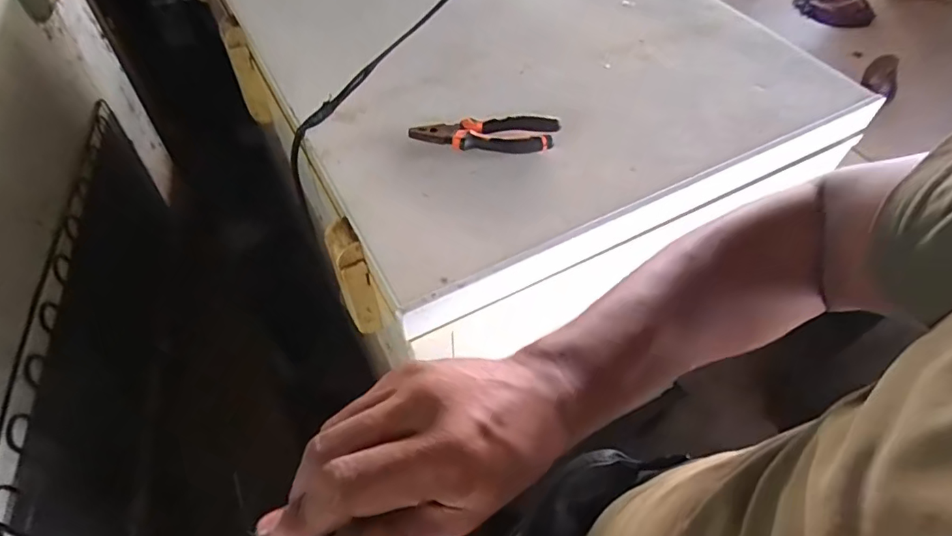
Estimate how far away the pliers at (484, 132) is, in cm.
56.3
